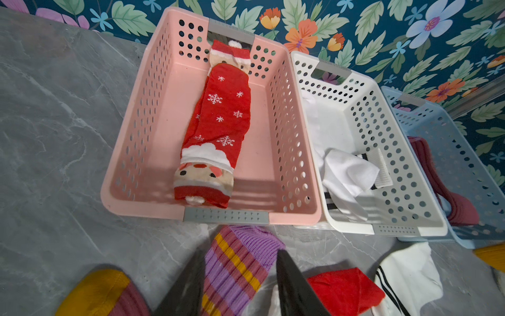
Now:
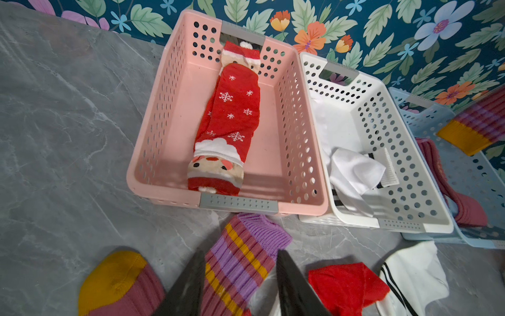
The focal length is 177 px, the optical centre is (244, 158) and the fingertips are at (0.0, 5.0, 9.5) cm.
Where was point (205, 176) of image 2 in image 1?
[192, 185]
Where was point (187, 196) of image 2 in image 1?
[169, 211]
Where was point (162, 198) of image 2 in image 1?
[142, 215]
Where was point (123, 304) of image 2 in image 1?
out of view
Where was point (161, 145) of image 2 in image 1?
[145, 152]
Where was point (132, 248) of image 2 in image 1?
[113, 266]
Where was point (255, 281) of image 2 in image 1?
[247, 294]
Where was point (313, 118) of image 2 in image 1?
[305, 120]
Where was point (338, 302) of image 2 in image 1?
[333, 311]
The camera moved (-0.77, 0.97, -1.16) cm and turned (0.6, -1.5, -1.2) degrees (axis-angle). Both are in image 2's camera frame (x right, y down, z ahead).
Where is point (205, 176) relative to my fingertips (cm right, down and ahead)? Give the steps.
In image 1: (192, 185)
Lens distortion: small, but non-square pixels can throw off triangulation
Estimated depth: about 23.0 cm
Right of the camera: about -5.1 cm
Down from the camera: about 2.1 cm
Offset = (right, down, depth) - fingertips = (-5.1, 2.1, 23.0) - (0.0, 5.0, 9.5) = (-5.1, -2.9, 13.5) cm
Would the fingertips close on that exact spot? no
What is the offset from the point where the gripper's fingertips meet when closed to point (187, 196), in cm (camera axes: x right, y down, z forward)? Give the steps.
In image 1: (169, 211)
Lens distortion: small
With the camera's turn undone = (169, 211) rotated by (-0.6, 1.5, 1.2) degrees = (173, 211)
Shift in y = 211 - 196 = 15 px
Pixels from centre = 211 - 158 = 53 px
Depth = (focal length * move down - pixels from centre * move ahead) / shift = (177 * 0.97 - 53 * (-1.16)) / 15 = (171.69 - (-61.48)) / 15 = 233.17 / 15 = 15.5 cm
Right of the camera: about -5.0 cm
Down from the camera: about 3.1 cm
Offset = (right, down, depth) - fingertips = (-5.0, 3.1, 15.5) - (0.0, 5.0, 9.5) = (-5.0, -1.9, 6.0) cm
Would the fingertips close on that exact spot? no
